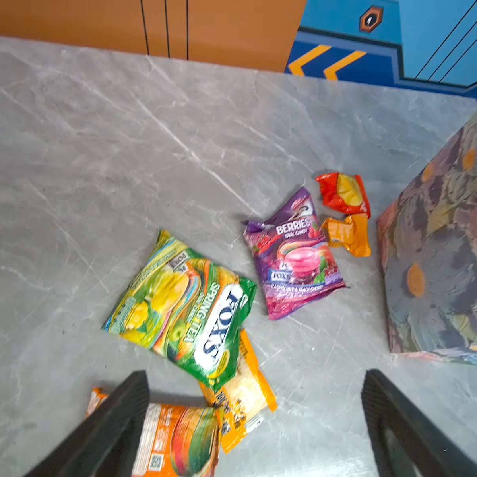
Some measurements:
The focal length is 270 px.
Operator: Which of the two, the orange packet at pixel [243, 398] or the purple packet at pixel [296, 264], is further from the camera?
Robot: The purple packet, it's more distant.
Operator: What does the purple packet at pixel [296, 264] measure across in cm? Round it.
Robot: 11 centimetres or so.
